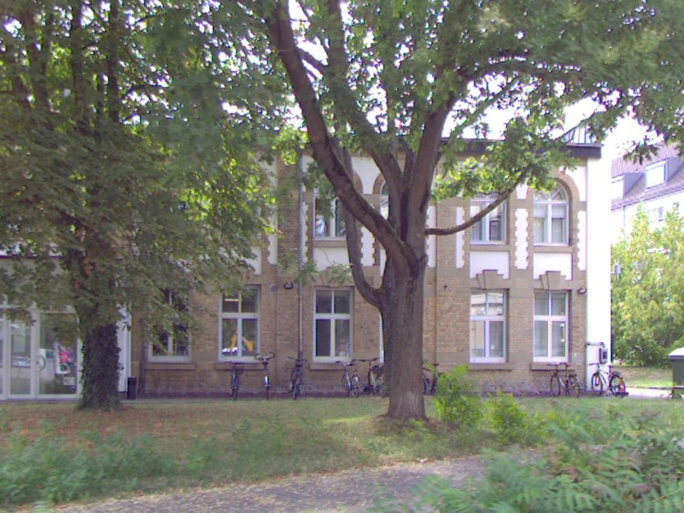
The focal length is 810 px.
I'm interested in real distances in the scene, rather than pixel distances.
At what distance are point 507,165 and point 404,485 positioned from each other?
3842mm

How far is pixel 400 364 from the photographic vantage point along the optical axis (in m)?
12.1

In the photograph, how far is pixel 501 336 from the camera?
85.3ft

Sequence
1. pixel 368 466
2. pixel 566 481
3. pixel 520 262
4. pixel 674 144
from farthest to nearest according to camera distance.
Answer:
pixel 520 262
pixel 368 466
pixel 674 144
pixel 566 481

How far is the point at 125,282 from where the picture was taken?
11411mm

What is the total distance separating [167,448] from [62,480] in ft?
7.30

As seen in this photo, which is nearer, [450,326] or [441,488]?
[441,488]

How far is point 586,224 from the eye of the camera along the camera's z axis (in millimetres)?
26551

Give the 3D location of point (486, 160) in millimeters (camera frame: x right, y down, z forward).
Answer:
(1476, -936, 8493)

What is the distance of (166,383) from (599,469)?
20.2 meters

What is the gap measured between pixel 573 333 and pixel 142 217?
17705mm

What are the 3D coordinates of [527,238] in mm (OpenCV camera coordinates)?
(5923, -512, 26280)

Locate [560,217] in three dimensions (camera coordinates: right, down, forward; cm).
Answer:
(715, -119, 2703)

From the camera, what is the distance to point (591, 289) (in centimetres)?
2633

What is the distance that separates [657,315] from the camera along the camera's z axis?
4039 centimetres

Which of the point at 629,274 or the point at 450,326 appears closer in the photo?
the point at 450,326

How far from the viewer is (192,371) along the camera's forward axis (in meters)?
24.0

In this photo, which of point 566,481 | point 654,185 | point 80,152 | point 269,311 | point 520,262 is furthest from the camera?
point 654,185

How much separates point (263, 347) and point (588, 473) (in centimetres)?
2048

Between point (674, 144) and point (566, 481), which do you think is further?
point (674, 144)

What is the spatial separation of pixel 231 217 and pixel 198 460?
9.34 metres

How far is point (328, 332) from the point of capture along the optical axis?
82.3 ft

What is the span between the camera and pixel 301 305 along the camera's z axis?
975 inches
